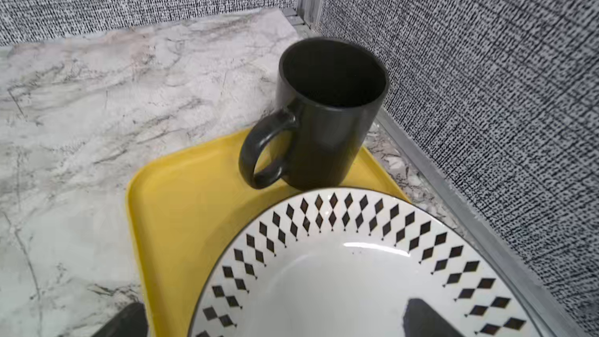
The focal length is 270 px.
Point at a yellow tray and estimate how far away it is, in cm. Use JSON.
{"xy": [182, 201], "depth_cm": 23.3}
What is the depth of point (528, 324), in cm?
16.0
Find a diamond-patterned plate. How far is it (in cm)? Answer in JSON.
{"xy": [335, 308], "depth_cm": 18.5}
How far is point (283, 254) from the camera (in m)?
0.202
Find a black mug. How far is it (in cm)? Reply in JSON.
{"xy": [331, 114], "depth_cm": 17.8}
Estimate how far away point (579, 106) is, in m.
0.212
